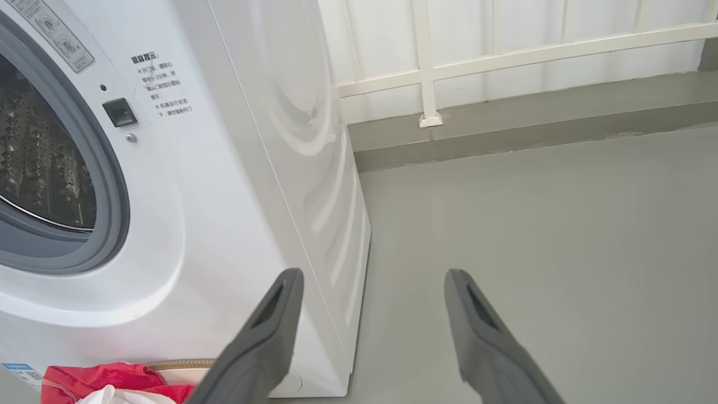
Input: How far does the camera sit from the white railing located at (554, 52) (centimeters)?
Output: About 119.5 centimeters.
Input: what's the gap in depth from the spot at pixel (125, 134) to the spot at pixel (590, 113)
Give it in centimeters.
Output: About 75.1 centimeters.
Input: Need the closer of the spot at pixel (368, 185) and the spot at pixel (539, 323) to the camera.
Output: The spot at pixel (539, 323).
Input: Give me the range from the camera to the spot at pixel (450, 135). Give it in centimeters.
Output: About 117.1 centimeters.
Input: Camera-to-spot at pixel (527, 76) range (centimeters)?
Output: About 131.2 centimeters.
Input: How far is the white railing located at (554, 52) located from the spot at pixel (180, 297) (centimeters)?
Output: About 128.7 centimeters.
Input: Less than 17 centimeters from the camera: is that where the spot at pixel (180, 297) is? Reply YES or NO.
Output: NO.
